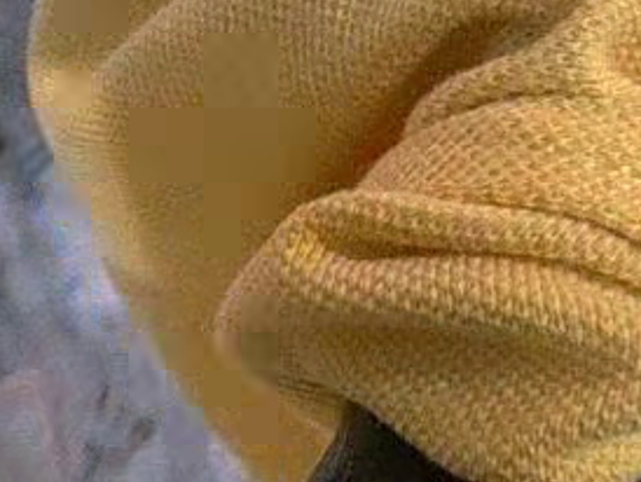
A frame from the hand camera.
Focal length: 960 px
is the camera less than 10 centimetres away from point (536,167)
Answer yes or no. Yes
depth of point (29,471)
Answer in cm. 86.6 centimetres
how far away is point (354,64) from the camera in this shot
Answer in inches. 3.2 inches
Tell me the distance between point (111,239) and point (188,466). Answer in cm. 74.4 centimetres
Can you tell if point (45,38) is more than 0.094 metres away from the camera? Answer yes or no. Yes
